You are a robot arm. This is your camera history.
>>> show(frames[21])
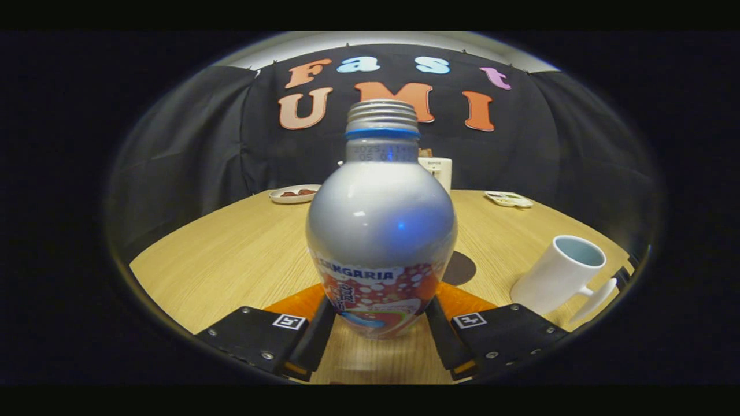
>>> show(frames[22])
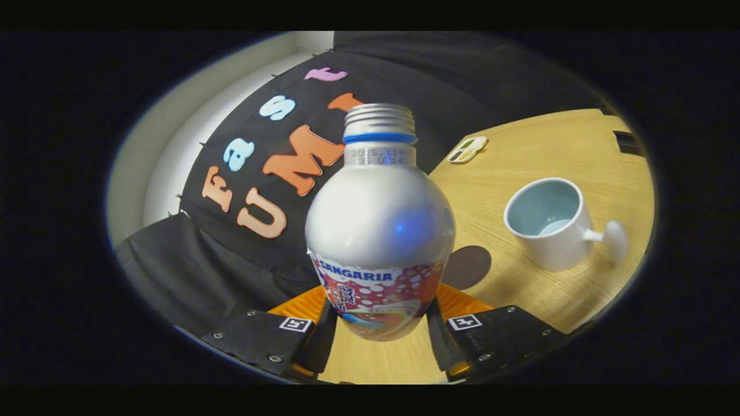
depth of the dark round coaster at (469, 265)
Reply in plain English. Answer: Judging by eye, the dark round coaster at (469, 265) is 21.4 cm from the camera.
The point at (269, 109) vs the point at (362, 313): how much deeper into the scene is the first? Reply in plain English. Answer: Depth-wise, the point at (269, 109) exceeds the point at (362, 313) by 53.1 cm.
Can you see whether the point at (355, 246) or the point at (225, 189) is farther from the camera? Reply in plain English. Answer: Of the point at (355, 246) and the point at (225, 189), the camera is farther from the point at (225, 189).
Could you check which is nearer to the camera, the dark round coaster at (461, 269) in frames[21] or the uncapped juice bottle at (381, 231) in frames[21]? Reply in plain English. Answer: From the camera's viewpoint, the closer of the dark round coaster at (461, 269) in frames[21] and the uncapped juice bottle at (381, 231) in frames[21] is the uncapped juice bottle.
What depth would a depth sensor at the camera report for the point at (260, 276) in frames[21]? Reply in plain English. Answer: Measured from the camera, the point at (260, 276) in frames[21] is 18.7 cm away.
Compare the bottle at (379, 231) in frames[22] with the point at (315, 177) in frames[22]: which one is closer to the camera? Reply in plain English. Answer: Of the point at (315, 177) in frames[22] and the bottle at (379, 231) in frames[22], the one nearer the lens is the bottle at (379, 231) in frames[22].
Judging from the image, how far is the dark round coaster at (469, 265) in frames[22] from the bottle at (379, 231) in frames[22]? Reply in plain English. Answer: The estimated distance from the bottle at (379, 231) in frames[22] to the dark round coaster at (469, 265) in frames[22] is 20.3 cm.
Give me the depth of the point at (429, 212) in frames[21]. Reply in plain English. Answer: The point at (429, 212) in frames[21] is at a depth of 7.0 cm.
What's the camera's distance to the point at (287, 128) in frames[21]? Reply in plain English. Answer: The point at (287, 128) in frames[21] appears at a camera distance of 70.6 cm.
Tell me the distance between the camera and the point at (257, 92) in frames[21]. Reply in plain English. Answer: From where the picture was taken, the point at (257, 92) in frames[21] is about 61.2 cm away.
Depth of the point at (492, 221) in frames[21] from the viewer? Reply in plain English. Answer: The range from the camera to the point at (492, 221) in frames[21] is 35.0 cm.
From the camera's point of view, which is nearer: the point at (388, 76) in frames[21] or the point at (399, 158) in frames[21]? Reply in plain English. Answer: Of the point at (388, 76) in frames[21] and the point at (399, 158) in frames[21], the lower depth value goes to the point at (399, 158) in frames[21].
